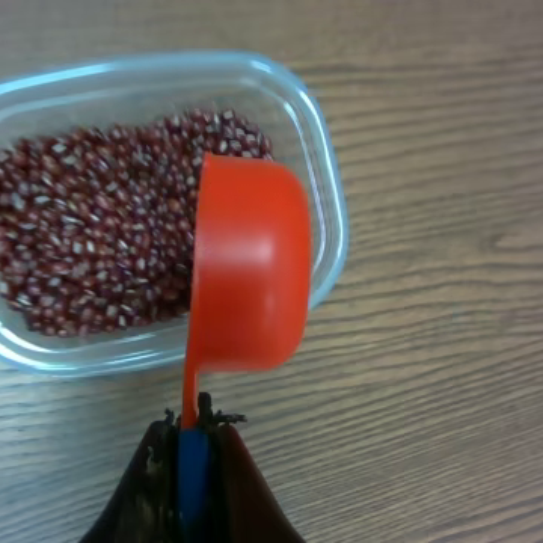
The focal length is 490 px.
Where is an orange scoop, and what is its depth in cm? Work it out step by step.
Pixel: (252, 234)
Endpoints: (192, 290), (306, 299)
Apparent size = sqrt((306 - 192)^2 + (299 - 290)^2) = 114 px
Actual size ≈ 2.8 cm
Depth = focal length * actual size / apparent size = 490 * 2.8 / 114 = 12.0 cm
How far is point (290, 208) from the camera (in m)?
0.116
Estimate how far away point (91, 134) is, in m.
0.220
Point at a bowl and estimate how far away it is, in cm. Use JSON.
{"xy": [125, 89], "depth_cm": 19.8}
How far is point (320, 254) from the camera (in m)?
0.208
